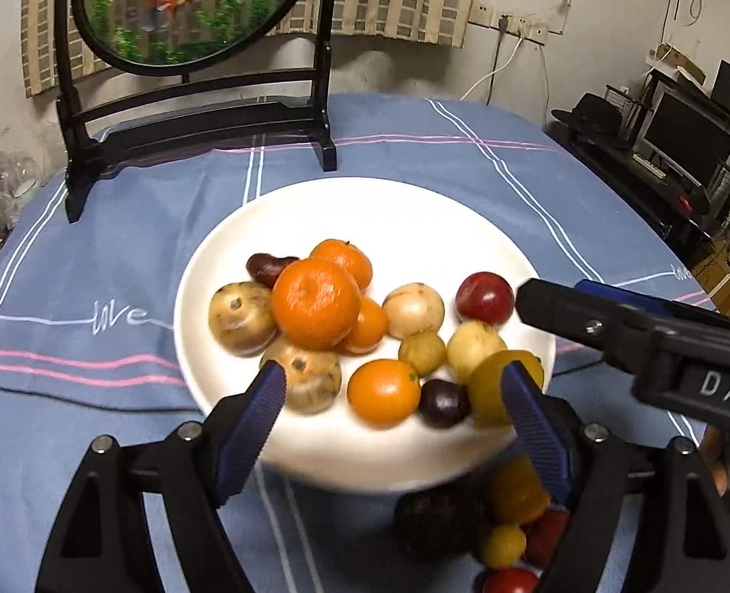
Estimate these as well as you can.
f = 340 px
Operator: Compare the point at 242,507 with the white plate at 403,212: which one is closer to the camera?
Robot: the point at 242,507
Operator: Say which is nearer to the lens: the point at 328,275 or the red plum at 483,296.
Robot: the point at 328,275
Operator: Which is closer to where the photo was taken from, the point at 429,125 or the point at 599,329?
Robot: the point at 599,329
